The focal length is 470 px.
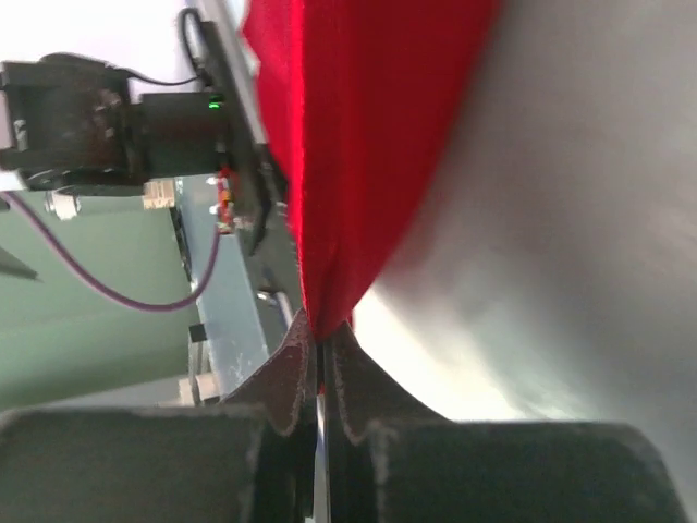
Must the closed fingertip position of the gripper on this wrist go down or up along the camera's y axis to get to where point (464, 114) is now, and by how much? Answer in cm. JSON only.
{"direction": "up", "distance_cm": 5.7}

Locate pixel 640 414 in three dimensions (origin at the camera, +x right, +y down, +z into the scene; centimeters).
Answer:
(5.8, 3.0, 9.5)

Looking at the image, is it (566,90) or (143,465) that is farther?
(566,90)

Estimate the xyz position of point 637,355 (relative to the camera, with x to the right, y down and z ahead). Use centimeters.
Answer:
(5.6, 1.8, 9.4)

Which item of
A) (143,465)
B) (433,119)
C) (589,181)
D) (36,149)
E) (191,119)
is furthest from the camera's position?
(191,119)

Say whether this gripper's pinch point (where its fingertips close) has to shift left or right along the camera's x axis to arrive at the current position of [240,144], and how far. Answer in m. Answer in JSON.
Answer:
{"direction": "left", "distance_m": 0.068}

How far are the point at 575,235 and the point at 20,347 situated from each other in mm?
1950

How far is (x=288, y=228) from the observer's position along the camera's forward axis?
28.3 cm

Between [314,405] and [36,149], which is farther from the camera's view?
[36,149]

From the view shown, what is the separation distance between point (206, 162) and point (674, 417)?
0.324 meters

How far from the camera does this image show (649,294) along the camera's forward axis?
90mm

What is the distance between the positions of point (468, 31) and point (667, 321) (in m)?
0.074

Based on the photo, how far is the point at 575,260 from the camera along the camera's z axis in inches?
4.08

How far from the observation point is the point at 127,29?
0.578 metres

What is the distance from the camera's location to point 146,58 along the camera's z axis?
61.2 cm

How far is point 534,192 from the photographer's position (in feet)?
0.365

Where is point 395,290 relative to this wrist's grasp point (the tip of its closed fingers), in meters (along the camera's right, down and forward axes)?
(0.026, -0.006, 0.028)

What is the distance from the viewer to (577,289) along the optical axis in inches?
4.11

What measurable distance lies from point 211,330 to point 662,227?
0.655m

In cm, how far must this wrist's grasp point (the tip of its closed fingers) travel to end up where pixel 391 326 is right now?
4.5

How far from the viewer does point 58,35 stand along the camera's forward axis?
0.553 metres

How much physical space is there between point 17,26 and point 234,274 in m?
0.411

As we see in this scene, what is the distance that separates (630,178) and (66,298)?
5.907 ft

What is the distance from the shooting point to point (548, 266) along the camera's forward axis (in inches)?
4.36

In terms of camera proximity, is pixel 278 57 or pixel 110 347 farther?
pixel 110 347

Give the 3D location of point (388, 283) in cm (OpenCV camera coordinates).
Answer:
(1.5, 0.9, 18.3)

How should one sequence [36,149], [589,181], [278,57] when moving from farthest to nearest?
1. [36,149]
2. [278,57]
3. [589,181]
